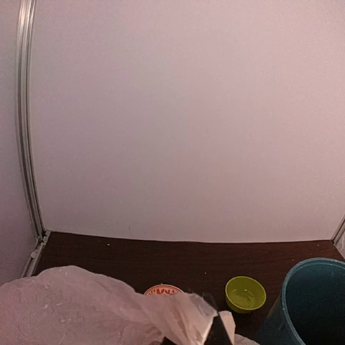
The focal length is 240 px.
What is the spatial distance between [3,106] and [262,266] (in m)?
0.87

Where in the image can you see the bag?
(80,309)

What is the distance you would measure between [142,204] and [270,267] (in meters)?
0.46

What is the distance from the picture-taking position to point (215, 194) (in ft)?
2.39

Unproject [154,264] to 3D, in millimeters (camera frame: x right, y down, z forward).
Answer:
(-57, 269, 678)

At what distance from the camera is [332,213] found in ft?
2.70

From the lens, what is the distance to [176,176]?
2.267 ft

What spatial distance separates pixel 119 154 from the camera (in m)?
0.65

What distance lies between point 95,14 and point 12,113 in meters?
0.32

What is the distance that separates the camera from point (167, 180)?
694mm

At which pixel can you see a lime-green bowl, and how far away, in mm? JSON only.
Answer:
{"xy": [245, 293], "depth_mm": 593}

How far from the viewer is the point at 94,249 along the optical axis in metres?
0.69

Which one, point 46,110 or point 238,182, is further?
point 238,182

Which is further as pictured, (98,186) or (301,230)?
(301,230)

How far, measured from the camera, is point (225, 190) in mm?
726

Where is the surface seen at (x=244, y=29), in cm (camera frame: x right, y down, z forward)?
(17.3, -36.6, 52.1)

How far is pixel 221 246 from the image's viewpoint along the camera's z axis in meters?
0.78

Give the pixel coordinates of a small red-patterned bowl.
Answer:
(163, 290)

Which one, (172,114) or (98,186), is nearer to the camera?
(172,114)

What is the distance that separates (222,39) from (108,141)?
395 mm
